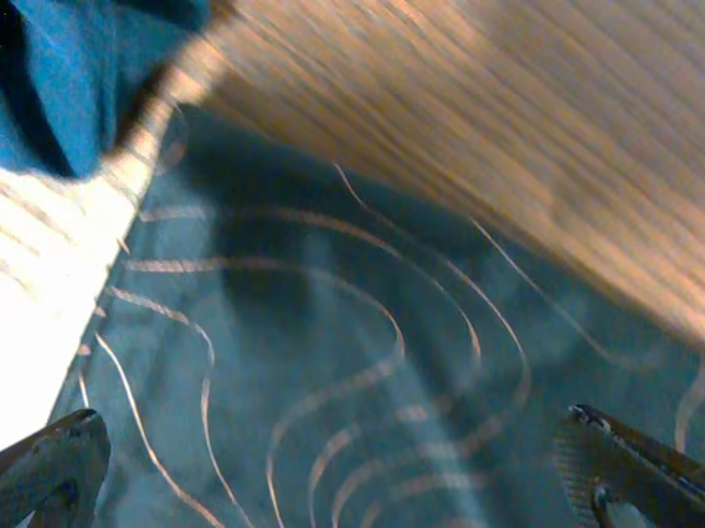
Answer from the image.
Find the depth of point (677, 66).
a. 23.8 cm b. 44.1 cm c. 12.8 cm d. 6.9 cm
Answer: c. 12.8 cm
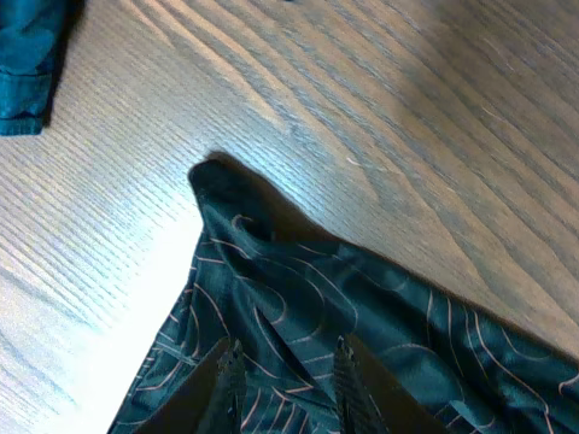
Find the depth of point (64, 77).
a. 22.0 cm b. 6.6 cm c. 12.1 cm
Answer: a. 22.0 cm
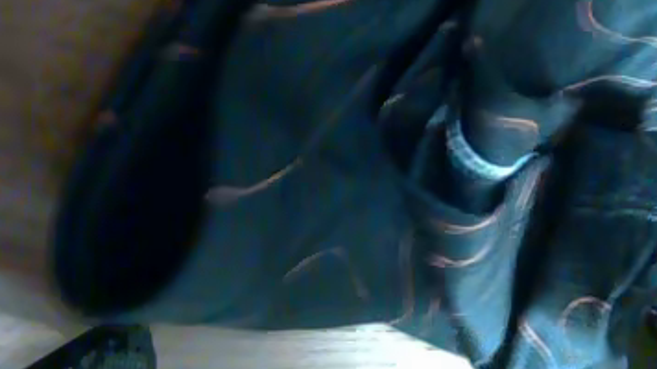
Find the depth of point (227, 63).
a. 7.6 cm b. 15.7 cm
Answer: a. 7.6 cm
